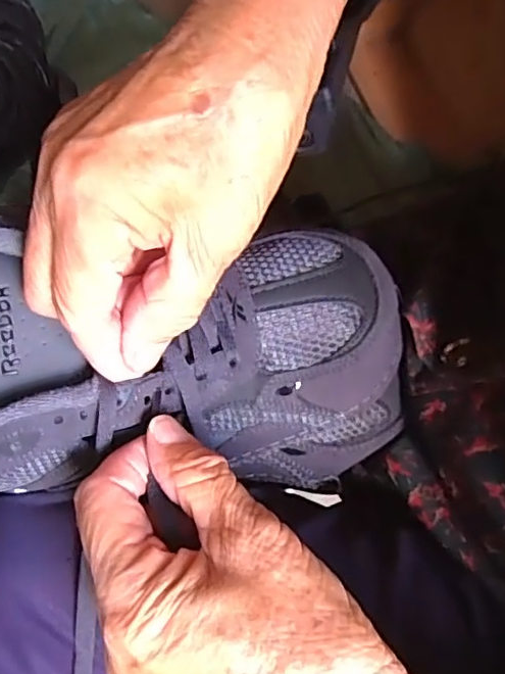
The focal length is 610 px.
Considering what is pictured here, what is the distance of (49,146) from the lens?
187mm

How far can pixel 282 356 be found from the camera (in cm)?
26.5

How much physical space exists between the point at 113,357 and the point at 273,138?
9.2 cm

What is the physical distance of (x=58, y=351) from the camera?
0.23 m

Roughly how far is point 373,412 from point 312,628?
130 millimetres

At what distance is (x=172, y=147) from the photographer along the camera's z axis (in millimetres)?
179

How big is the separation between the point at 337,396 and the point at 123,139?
152mm

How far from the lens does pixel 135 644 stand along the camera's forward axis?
0.567 feet

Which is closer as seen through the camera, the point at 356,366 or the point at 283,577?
the point at 283,577

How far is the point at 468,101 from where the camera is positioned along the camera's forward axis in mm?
894

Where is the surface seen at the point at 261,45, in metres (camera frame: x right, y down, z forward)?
(0.001, -0.084, 0.185)

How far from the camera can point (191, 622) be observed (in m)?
0.17

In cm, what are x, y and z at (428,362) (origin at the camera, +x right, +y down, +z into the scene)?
(7.2, 1.2, 27.8)

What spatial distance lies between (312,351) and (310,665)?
0.426 feet

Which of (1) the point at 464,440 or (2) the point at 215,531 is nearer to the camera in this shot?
(2) the point at 215,531

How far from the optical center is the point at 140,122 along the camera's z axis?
176 millimetres

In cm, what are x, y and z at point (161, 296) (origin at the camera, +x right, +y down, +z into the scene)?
(-3.2, -1.3, 20.6)

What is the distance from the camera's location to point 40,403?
0.21 m

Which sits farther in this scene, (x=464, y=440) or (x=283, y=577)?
(x=464, y=440)

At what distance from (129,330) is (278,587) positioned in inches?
3.86

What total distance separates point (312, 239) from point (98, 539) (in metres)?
0.16
